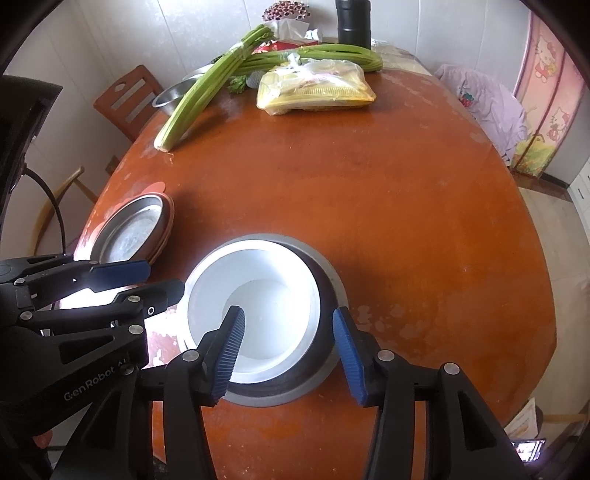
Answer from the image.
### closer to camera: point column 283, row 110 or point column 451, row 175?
point column 451, row 175

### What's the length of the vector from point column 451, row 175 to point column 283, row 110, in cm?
approximately 30.0 cm

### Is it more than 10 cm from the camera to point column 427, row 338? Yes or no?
yes

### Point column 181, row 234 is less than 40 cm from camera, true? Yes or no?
yes

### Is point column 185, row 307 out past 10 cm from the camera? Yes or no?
yes

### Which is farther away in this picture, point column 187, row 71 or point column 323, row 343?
point column 187, row 71

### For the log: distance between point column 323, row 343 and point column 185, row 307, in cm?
approximately 11.1 cm

